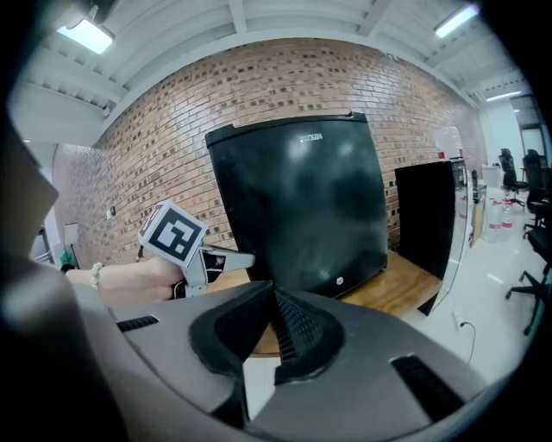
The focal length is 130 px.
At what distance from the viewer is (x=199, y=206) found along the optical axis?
860 mm

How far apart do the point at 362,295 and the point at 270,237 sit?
316mm

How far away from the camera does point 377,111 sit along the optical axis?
0.73 m

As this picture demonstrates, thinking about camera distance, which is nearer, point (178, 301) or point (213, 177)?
point (178, 301)

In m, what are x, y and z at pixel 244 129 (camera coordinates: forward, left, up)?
(0.243, 0.061, 0.182)

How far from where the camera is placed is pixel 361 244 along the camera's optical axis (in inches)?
11.84

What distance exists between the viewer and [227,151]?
0.816 ft

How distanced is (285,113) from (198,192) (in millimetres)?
821

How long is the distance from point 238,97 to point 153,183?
93.5 centimetres

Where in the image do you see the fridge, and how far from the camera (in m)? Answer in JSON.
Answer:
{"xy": [301, 206], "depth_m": 0.274}

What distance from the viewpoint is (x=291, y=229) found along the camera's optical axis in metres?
0.28

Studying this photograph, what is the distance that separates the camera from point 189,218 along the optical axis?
160 millimetres

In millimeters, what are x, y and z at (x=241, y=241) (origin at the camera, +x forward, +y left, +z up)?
(267, 66, -56)

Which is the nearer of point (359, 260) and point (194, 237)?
point (194, 237)

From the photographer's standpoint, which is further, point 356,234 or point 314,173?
point 356,234

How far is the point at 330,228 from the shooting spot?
0.29 meters

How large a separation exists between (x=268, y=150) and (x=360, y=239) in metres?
0.31

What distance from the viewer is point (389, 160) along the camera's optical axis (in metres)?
0.80
